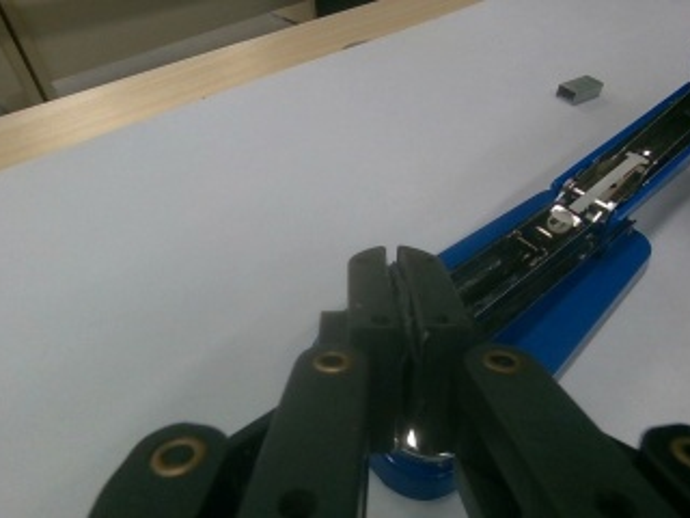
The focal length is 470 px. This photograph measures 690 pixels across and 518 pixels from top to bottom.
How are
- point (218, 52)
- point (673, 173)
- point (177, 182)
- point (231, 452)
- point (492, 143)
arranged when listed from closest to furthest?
point (231, 452) < point (673, 173) < point (177, 182) < point (492, 143) < point (218, 52)

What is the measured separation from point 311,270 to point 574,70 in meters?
0.233

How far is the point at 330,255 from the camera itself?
18.3 centimetres

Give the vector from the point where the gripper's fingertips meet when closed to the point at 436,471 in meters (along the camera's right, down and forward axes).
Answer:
(0.013, 0.046, 0.003)

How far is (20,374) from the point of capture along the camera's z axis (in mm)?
146

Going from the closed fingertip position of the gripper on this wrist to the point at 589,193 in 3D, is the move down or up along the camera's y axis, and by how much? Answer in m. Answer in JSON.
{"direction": "up", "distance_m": 0.030}

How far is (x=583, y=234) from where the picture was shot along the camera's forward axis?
5.92 inches

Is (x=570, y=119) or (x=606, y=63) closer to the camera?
(x=570, y=119)

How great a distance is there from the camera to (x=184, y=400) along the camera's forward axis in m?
0.141

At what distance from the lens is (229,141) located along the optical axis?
23.5 centimetres

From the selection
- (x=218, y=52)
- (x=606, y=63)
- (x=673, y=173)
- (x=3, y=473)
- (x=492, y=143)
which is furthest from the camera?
(x=218, y=52)

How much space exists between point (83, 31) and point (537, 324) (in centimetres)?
139.0

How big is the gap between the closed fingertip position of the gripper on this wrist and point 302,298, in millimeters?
60

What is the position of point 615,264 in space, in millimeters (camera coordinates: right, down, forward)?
(96, 2, 166)

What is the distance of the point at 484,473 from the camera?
71mm

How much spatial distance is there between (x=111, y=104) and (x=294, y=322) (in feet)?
0.760

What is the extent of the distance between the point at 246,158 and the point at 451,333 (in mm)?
172

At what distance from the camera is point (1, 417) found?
136 mm

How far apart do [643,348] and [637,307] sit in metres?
0.018

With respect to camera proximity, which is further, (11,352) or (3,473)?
(11,352)

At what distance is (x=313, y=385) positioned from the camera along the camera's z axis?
2.68 inches

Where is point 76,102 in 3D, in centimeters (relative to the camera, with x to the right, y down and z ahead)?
(-17.7, -10.3, 30.6)

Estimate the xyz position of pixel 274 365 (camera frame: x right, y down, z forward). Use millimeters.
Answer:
(-22, 34, 149)

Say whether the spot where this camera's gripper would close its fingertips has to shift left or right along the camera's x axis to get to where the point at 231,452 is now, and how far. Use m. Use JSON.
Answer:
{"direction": "left", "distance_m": 0.025}

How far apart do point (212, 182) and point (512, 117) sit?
162 mm

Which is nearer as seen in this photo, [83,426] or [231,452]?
[231,452]

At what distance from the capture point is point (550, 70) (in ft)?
0.962
